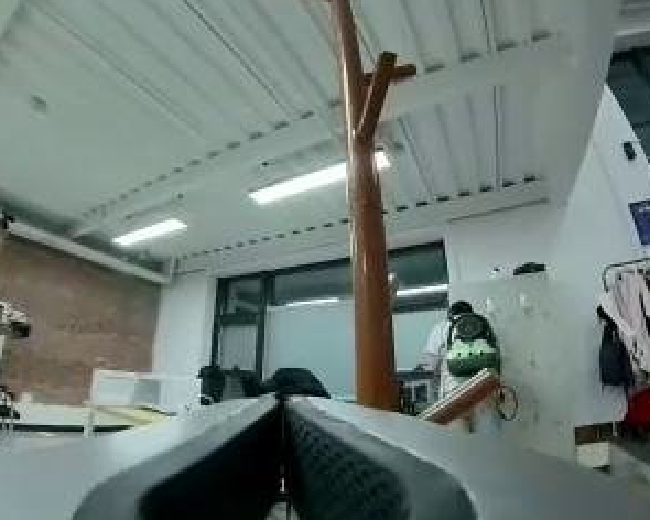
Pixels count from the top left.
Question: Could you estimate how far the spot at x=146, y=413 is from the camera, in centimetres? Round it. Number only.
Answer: 201

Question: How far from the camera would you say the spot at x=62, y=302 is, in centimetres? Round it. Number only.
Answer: 381

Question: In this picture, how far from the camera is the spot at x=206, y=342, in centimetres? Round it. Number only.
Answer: 463

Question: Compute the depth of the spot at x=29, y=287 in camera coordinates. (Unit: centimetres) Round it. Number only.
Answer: 340

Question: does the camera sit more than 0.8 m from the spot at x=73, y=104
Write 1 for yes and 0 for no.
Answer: 1

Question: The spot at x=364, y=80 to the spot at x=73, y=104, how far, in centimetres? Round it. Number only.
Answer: 276

